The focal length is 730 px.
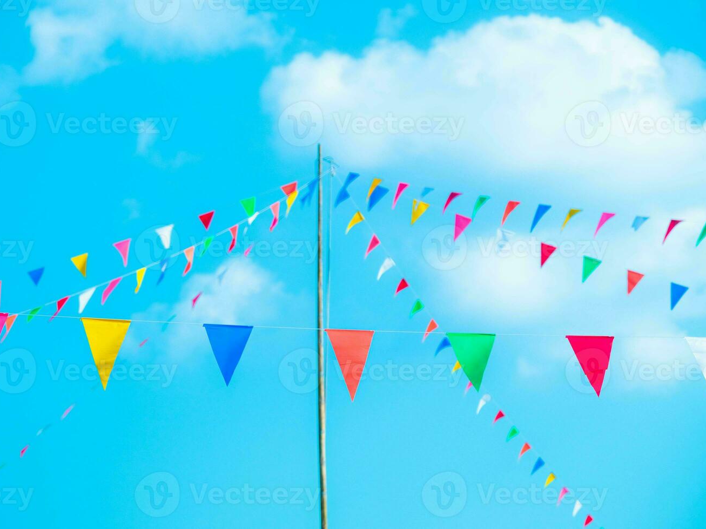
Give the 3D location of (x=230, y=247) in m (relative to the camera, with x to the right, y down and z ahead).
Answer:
(-1.72, -0.24, 10.19)

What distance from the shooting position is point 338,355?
828cm

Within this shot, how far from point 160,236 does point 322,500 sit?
12.4 ft

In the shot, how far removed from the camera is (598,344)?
844 cm

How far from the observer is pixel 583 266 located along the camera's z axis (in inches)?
372

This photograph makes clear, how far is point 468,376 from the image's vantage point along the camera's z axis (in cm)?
822

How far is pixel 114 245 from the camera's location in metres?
9.18

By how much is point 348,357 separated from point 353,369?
0.52 ft

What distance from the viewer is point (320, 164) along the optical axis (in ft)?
34.1

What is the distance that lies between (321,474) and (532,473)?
147 inches

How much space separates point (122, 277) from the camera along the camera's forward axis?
894 centimetres

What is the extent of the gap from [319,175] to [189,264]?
2.27 m

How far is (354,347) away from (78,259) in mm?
3553

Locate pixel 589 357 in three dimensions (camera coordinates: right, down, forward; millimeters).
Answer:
(2723, 1073, 8417)

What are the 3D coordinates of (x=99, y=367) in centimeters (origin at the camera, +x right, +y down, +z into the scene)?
(-272, 111, 775)

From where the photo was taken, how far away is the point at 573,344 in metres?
8.44

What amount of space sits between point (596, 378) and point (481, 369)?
1.41 m

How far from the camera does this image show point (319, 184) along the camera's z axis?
33.7 ft
